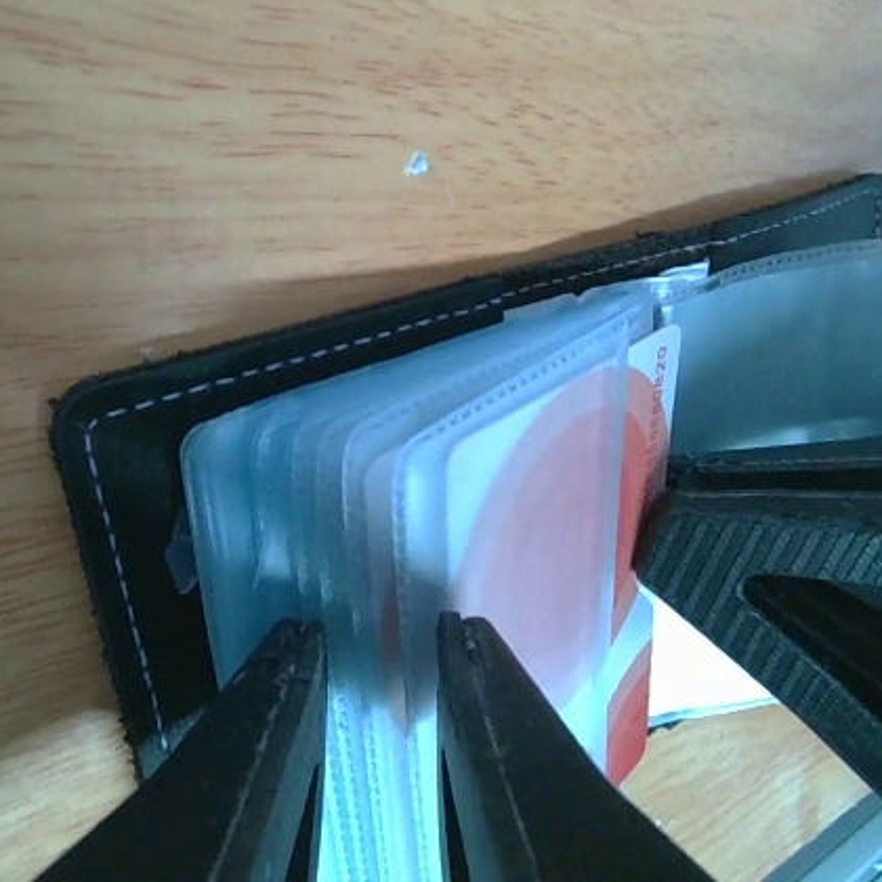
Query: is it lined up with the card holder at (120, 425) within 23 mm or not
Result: No
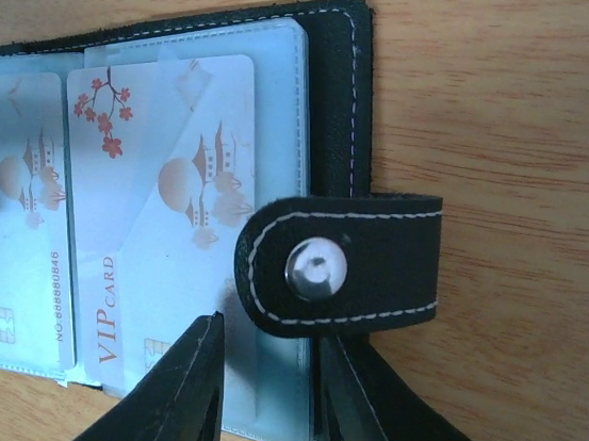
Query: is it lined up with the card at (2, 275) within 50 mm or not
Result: No
